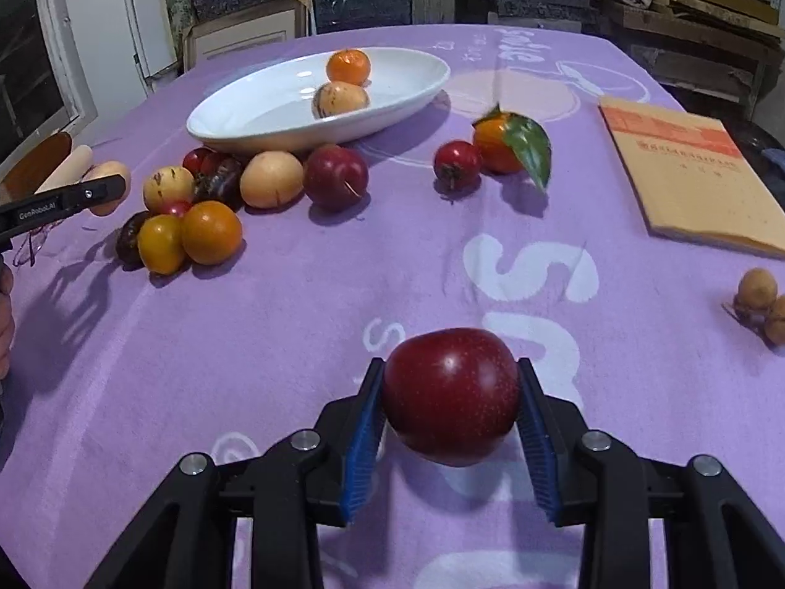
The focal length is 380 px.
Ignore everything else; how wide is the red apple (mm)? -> about 40 mm
